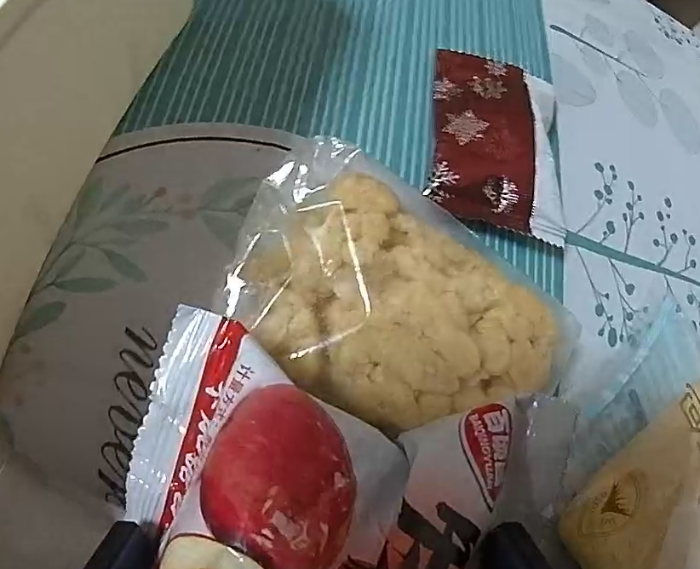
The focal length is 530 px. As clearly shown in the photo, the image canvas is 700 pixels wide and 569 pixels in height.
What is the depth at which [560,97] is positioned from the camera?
8.39 inches

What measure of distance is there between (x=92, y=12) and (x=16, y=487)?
0.420 feet

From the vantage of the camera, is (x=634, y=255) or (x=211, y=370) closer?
(x=211, y=370)

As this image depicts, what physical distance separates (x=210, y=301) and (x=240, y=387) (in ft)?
0.16

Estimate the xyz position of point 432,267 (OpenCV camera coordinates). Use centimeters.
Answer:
(2.1, -0.5, 13.6)

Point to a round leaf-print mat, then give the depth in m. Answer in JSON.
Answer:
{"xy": [91, 293], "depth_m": 0.141}

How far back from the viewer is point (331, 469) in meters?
0.10

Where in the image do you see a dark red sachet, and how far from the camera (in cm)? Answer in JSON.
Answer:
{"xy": [484, 140], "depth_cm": 17.4}

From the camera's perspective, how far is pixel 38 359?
13.1cm

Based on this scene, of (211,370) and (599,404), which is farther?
(599,404)

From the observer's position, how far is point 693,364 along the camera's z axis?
188mm

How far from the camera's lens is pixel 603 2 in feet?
0.85

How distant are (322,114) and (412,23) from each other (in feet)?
0.23

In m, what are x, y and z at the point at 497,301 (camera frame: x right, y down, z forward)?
(0.040, 0.004, 0.139)

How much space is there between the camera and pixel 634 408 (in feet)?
0.56

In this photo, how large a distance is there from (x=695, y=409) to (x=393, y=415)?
117mm

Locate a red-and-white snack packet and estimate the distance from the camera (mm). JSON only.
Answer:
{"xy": [305, 532], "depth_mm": 89}

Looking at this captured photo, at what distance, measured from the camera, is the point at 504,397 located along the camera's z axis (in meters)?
0.13

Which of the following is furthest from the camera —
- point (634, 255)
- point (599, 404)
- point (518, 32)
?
point (518, 32)

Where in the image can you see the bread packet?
(653,514)

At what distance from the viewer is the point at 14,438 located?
0.398ft
